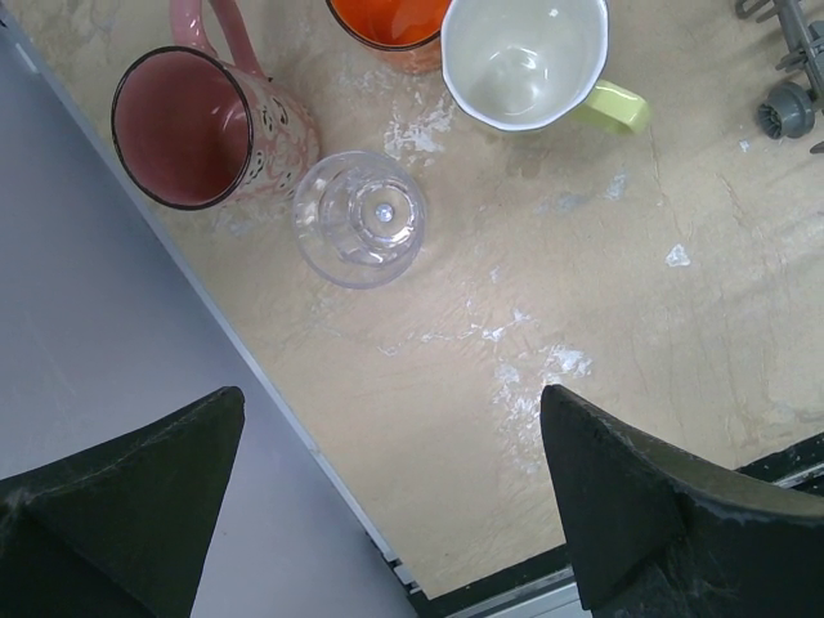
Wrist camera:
If x-coordinates increased from the right edge toward the left edge, would the pale yellow-green mug near (524,61) have a higher x-coordinate than the pink mug near (207,134)?
no
If a plan requires the pale yellow-green mug near (524,61) to be left of the gripper in the camera view, is that requirement met?
no
Suppose the image is mirrored top-to-bottom; is the orange cup near (399,28) then positioned higher in it than the pink mug near (207,134)?
no
